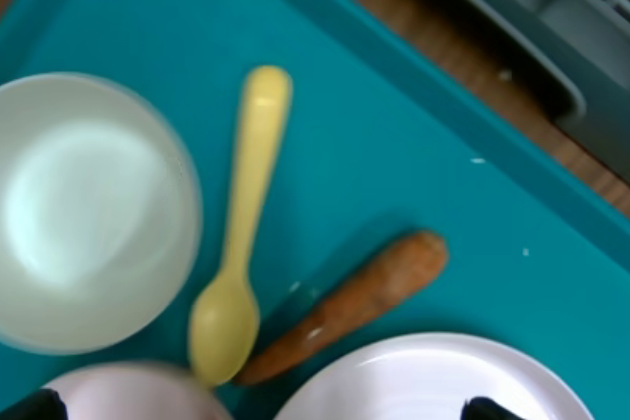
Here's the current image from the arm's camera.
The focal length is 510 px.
### Let me know the length of the orange-brown stick near (406, 266). Round it. Reply in plain English.
That's around 5 inches.

### Find the real distance, not the image one, between the orange-brown stick near (406, 266) and the teal tray near (403, 159). Round it. Reply in plain English.
About 2 inches apart.

